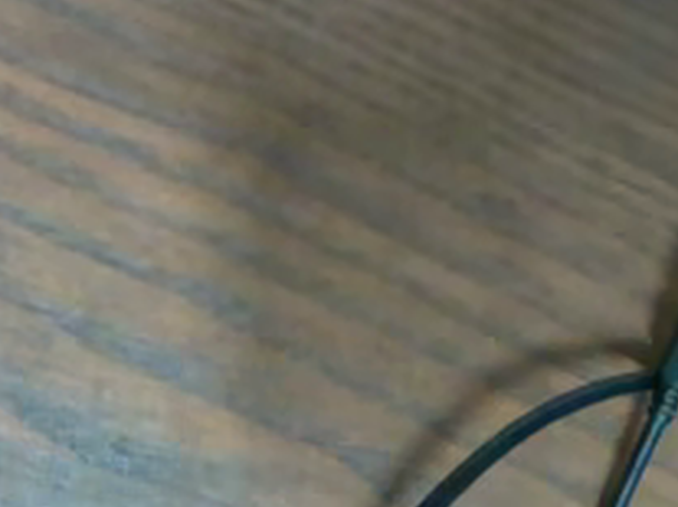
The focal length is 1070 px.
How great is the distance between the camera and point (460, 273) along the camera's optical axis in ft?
0.785

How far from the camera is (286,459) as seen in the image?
232 millimetres

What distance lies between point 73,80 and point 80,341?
0.175ft

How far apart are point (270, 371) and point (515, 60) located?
89 mm

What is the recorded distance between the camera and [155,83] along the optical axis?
239 millimetres

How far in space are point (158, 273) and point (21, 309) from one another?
26 mm

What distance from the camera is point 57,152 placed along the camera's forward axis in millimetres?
235

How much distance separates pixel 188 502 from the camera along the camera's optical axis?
9.02 inches

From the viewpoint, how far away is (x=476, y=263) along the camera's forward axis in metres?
0.240

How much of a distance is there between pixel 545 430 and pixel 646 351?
3.1cm

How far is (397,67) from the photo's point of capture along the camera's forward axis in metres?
0.244

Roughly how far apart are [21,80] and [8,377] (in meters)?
0.060

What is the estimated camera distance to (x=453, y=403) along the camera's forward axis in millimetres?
236

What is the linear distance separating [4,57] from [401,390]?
104 mm

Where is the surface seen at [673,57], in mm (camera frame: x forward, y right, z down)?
(250, 80, -48)

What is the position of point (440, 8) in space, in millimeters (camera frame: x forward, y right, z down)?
(246, 24, -56)

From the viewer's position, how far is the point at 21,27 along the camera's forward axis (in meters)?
0.238

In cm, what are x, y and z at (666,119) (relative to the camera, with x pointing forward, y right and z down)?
(24.8, 7.8, -3.3)
